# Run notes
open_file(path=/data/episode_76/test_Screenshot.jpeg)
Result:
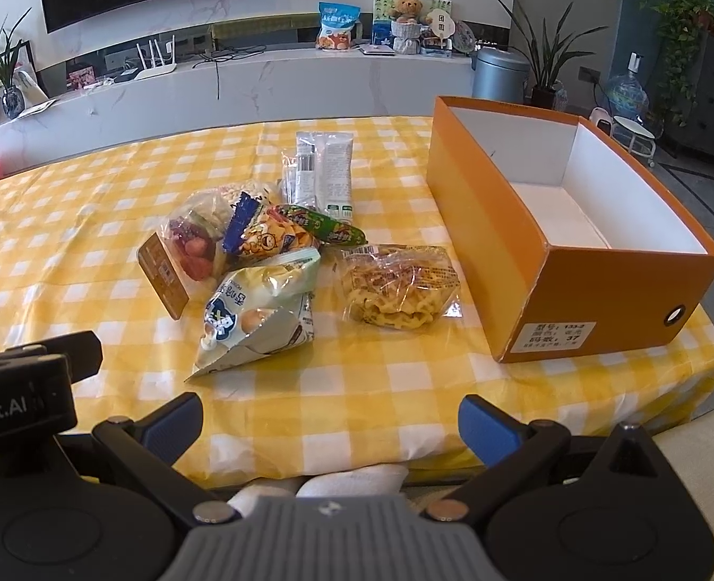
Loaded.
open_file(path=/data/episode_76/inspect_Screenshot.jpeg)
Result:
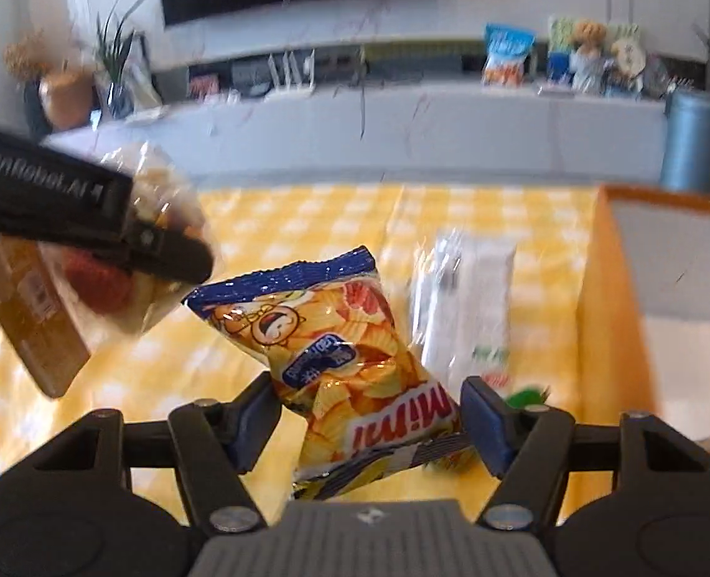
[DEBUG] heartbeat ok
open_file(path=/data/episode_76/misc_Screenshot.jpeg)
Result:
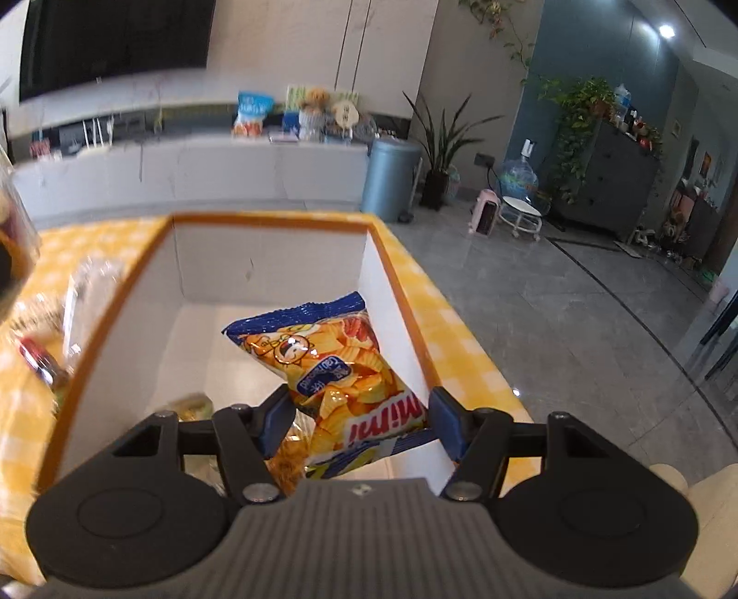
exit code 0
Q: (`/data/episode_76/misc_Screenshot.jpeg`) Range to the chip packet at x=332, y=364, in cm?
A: 12.4 cm
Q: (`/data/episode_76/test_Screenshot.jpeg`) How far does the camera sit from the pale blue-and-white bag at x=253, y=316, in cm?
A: 25.5 cm
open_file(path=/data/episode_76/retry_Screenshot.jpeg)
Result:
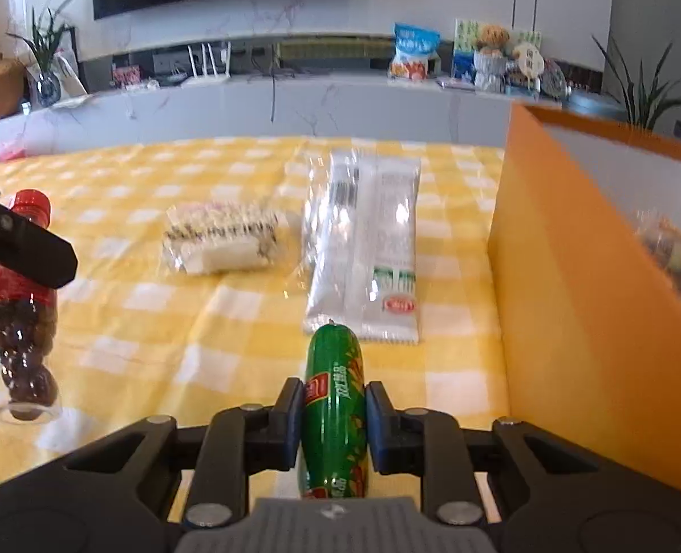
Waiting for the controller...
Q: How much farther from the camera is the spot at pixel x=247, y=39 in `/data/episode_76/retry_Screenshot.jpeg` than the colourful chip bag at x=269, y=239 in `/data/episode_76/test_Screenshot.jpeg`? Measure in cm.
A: 143.6 cm
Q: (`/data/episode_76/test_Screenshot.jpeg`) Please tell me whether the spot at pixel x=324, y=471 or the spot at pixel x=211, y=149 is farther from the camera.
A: the spot at pixel x=211, y=149
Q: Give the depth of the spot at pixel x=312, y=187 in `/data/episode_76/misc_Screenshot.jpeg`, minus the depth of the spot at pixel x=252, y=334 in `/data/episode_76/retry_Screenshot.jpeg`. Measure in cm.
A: 150.4 cm
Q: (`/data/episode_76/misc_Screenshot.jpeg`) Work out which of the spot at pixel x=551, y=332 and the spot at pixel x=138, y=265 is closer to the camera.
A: the spot at pixel x=138, y=265
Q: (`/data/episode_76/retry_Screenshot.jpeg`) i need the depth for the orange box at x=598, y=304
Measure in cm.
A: 11.6 cm
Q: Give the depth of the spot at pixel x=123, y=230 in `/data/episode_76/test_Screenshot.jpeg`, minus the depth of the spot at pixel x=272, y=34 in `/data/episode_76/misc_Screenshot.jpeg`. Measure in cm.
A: -93.3 cm
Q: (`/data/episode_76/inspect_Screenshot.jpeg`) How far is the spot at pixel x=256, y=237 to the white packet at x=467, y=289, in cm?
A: 27.8 cm
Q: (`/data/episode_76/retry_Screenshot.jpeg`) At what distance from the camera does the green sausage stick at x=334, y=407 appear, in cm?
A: 11.4 cm
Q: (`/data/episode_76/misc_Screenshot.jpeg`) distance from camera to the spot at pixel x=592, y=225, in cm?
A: 243.1 cm
